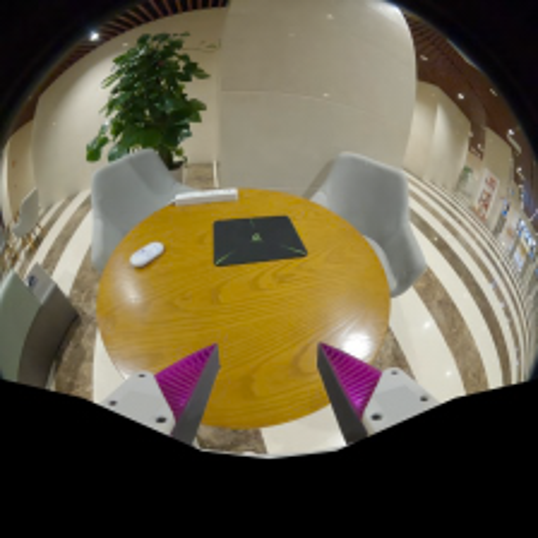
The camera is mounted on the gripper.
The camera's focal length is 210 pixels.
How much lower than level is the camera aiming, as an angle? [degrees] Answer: about 45°
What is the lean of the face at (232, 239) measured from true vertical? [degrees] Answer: about 89°
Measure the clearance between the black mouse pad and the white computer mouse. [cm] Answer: about 14 cm
